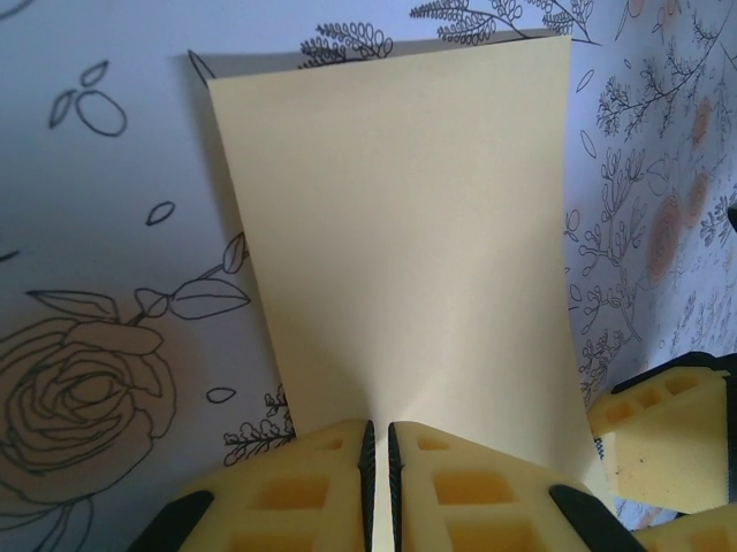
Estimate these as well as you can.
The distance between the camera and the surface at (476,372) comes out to 0.118 m.
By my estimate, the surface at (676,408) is 0.156 m from the camera.
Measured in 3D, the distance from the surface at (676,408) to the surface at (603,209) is 0.075 m.
